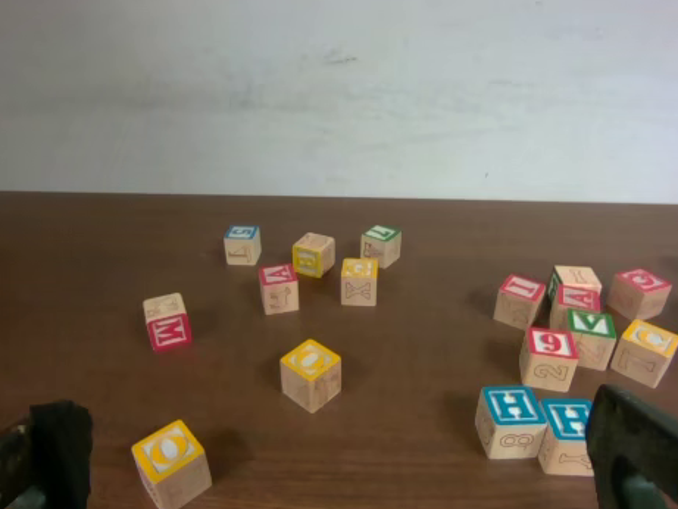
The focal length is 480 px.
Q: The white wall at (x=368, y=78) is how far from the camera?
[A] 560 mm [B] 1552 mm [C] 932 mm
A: A
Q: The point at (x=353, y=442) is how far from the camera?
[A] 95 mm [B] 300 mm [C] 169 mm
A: B
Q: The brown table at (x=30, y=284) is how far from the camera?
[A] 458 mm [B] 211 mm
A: A
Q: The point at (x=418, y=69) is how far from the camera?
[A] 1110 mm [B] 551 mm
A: B
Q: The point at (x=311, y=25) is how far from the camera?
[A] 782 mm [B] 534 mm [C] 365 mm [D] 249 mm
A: B
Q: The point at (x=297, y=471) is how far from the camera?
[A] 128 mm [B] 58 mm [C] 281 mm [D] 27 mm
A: C
